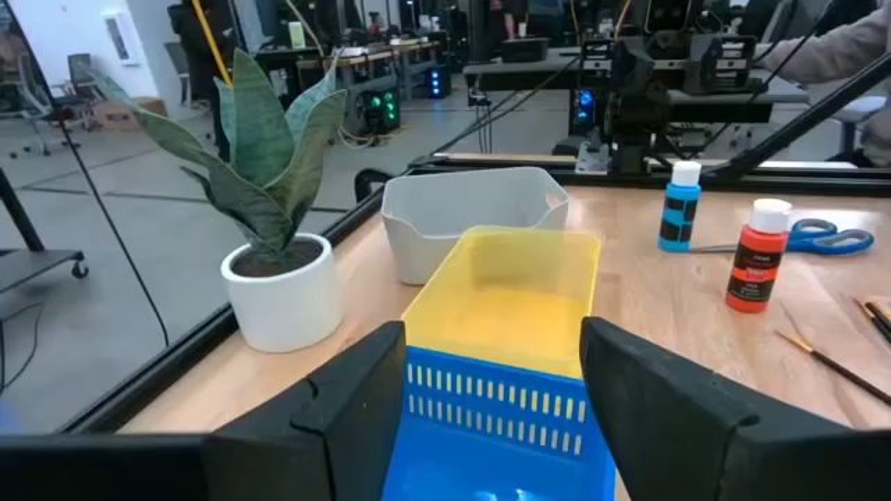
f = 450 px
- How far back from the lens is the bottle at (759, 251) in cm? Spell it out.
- Thirty-seven centimetres.
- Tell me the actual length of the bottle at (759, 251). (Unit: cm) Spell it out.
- Ten centimetres.
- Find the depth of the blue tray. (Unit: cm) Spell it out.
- Twenty-nine centimetres.
